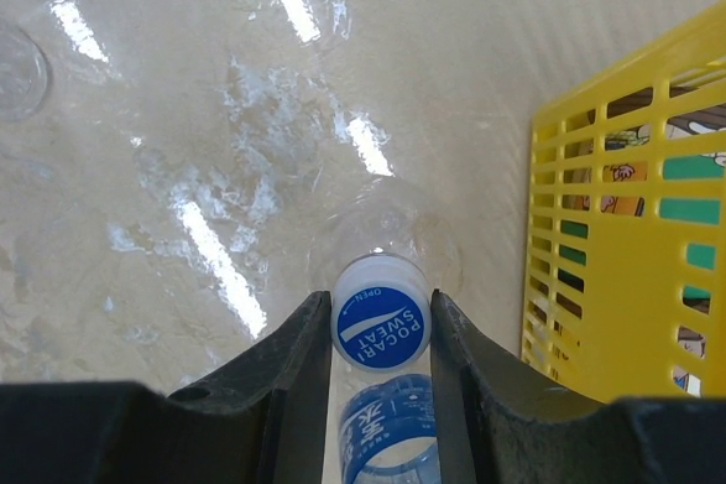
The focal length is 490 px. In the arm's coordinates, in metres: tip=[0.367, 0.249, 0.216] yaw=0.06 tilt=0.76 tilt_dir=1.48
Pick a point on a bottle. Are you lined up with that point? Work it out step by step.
Bottle: pixel (377, 277)
Spot straight below the gripper: (381, 301)
Error right in the picture ≈ -0.002 m
Error up in the picture ≈ 0.010 m
Picture right, in the arm's axes = (cos(yaw), sin(yaw)) = (cos(0.06), sin(0.06)) = (0.998, 0.060)
Picture up, in the arm's axes = (-sin(yaw), cos(yaw)) = (-0.060, 0.998)
Move = error right · picture right + error up · picture up = -0.002 · (0.998, 0.060) + 0.010 · (-0.060, 0.998) = (-0.003, 0.010) m
Goal = tip + move = (0.367, 0.249) + (-0.003, 0.010) = (0.364, 0.259) m
Distance to move = √((-0.003)² + 0.010²) = 0.010 m
Lined up (within 0.02 m)? 0.010 < 0.02, so yes
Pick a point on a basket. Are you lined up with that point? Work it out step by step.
Basket: pixel (649, 291)
Spot straight below the gripper: (381, 301)
Error right in the picture ≈ 0.113 m
Error up in the picture ≈ -0.007 m (measured in the arm's xy plane; from this camera angle, the point appears above the landing spot)
Picture right, in the arm's axes = (cos(yaw), sin(yaw)) = (cos(0.06), sin(0.06)) = (0.998, 0.060)
Picture up, in the arm's axes = (-sin(yaw), cos(yaw)) = (-0.060, 0.998)
Move = error right · picture right + error up · picture up = 0.113 · (0.998, 0.060) + (-0.007) · (-0.060, 0.998) = (0.113, 0.000) m
Goal = tip + move = (0.367, 0.249) + (0.113, 0.000) = (0.480, 0.249) m
Distance to move = √(0.113² + 0.000²) = 0.113 m
Lined up (within 0.02 m)? 0.113 ≥ 0.02, so no
